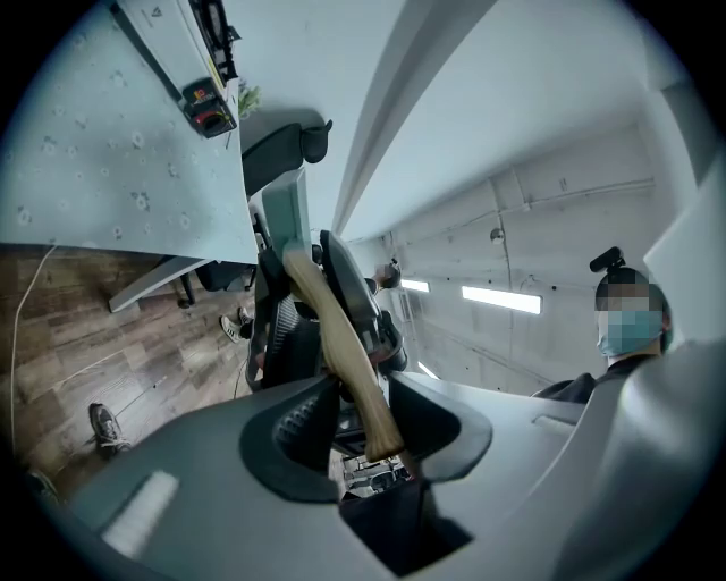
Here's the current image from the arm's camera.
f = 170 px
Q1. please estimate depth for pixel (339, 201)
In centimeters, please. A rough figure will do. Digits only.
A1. 186

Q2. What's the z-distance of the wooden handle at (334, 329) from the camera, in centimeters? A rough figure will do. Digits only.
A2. 10

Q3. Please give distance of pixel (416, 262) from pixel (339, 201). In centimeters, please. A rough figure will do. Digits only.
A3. 249

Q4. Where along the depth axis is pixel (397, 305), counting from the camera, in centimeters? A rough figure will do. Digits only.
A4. 474

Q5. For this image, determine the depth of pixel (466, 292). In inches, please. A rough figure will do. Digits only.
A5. 90

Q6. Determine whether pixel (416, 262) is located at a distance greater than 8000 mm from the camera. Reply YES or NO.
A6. NO

